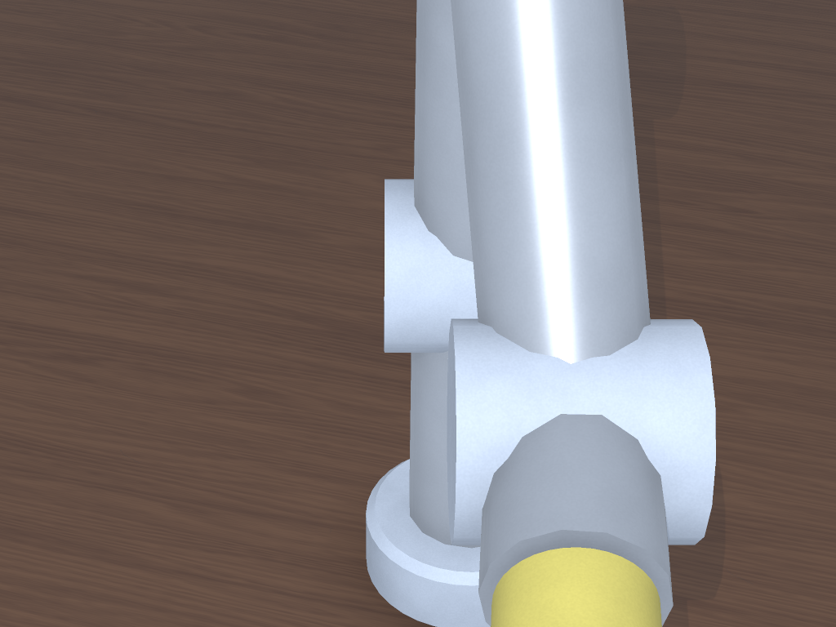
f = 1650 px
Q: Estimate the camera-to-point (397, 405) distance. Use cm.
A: About 84.9 cm
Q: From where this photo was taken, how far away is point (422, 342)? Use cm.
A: About 64.3 cm
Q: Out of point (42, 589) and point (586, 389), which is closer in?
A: Point (586, 389)
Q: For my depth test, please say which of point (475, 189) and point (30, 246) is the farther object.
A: Point (30, 246)
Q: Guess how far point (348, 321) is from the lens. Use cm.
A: About 91.0 cm
